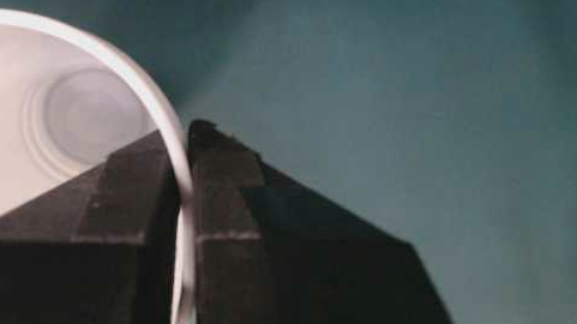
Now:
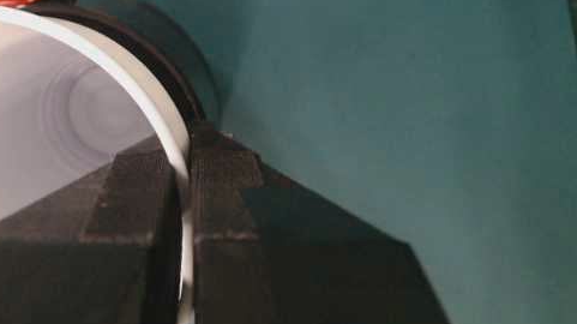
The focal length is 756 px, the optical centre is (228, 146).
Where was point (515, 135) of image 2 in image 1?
out of view
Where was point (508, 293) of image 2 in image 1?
out of view
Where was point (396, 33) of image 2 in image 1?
out of view
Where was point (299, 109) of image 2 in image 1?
out of view
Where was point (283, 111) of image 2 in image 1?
out of view
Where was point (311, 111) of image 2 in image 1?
out of view
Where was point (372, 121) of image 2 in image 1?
out of view
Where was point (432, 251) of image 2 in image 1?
out of view
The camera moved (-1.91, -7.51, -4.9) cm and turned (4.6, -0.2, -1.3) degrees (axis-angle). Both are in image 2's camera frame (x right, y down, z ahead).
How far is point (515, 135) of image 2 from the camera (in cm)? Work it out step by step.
In image 1: out of view, so can't triangulate
Estimated depth: about 23.1 cm
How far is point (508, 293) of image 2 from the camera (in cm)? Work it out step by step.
In image 1: out of view, so can't triangulate
Estimated depth: about 24.4 cm
